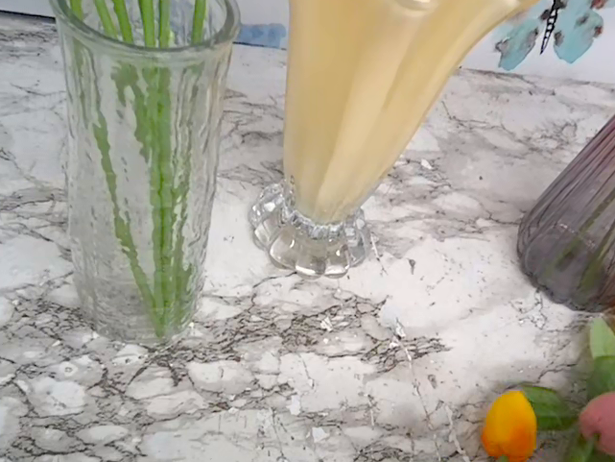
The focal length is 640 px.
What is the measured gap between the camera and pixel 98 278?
0.360m

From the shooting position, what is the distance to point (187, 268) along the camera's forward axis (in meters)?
0.372

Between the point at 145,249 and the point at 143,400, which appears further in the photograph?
the point at 143,400

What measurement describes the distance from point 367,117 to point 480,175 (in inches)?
10.19

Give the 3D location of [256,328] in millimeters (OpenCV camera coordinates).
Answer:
(-33, 63, 428)

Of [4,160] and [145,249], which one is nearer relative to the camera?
[145,249]

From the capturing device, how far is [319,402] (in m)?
0.401

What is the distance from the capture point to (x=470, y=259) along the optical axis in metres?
0.515

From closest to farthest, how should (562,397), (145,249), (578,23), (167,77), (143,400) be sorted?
(167,77), (145,249), (143,400), (562,397), (578,23)

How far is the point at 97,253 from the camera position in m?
0.348

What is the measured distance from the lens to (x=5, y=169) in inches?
18.37

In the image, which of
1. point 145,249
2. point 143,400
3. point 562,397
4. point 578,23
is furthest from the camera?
point 578,23

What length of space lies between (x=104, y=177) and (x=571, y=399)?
13.45 inches

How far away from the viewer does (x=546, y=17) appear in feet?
2.305

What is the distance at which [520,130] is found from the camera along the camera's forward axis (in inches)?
25.54

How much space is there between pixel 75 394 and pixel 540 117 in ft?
1.713

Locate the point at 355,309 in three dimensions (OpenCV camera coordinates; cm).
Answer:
(3.5, 5.5, 45.6)

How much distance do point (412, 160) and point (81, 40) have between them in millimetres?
363

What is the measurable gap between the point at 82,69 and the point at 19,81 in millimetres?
285

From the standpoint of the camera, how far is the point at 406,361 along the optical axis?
0.436 m

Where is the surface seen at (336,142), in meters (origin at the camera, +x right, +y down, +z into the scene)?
(0.018, -0.046, 0.382)

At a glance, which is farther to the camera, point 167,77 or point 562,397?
point 562,397

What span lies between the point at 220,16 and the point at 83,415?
21.6 centimetres
